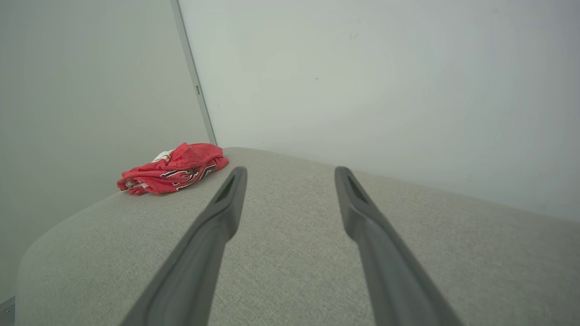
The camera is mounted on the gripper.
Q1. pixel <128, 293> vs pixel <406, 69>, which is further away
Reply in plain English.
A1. As for pixel <128, 293> and pixel <406, 69>, the farther away is pixel <406, 69>.

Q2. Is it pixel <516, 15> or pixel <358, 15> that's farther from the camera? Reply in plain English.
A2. Of the two, pixel <516, 15> and pixel <358, 15>, the farther is pixel <358, 15>.

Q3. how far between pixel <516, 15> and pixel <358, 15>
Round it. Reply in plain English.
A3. The segment joining pixel <516, 15> and pixel <358, 15> has a length of 11 in.

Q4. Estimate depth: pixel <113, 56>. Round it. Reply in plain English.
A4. The z-distance from the camera to pixel <113, 56> is 28 in.

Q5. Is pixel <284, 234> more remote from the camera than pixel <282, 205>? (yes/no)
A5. no

